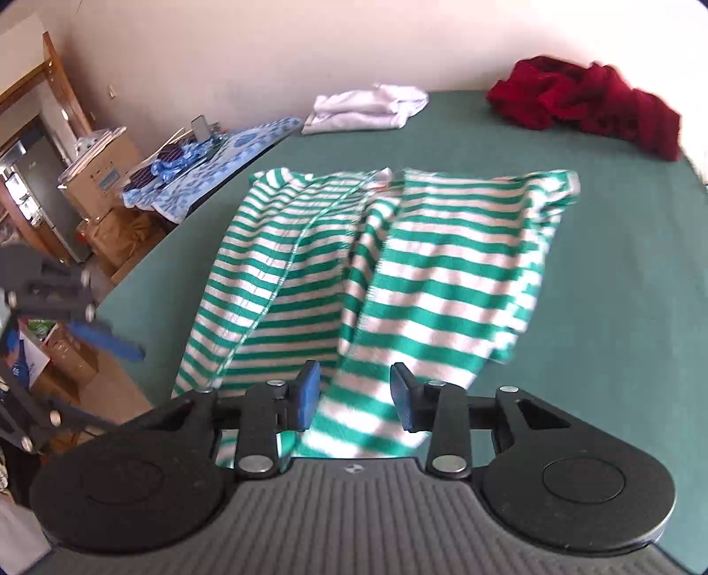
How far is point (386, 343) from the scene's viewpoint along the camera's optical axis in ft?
0.60

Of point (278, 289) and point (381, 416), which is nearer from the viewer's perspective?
point (381, 416)

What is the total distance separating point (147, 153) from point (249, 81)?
102.5 cm

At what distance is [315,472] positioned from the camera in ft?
0.18

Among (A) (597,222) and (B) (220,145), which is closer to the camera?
(A) (597,222)

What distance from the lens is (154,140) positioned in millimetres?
1373

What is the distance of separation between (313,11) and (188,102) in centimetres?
72.5

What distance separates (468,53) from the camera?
1.823 feet

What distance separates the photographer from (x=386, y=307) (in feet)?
0.65

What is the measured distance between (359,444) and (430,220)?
0.501ft

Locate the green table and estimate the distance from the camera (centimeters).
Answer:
[620,288], 19.5 centimeters

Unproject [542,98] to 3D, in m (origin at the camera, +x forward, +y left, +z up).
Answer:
(0.376, -0.288, 0.286)

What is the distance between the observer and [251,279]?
256 mm

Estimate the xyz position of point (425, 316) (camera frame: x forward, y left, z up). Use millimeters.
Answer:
(186, -42, -16)

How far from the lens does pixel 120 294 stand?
41.7cm

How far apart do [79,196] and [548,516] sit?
151.7cm

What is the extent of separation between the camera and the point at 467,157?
391mm

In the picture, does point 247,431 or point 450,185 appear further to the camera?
point 450,185
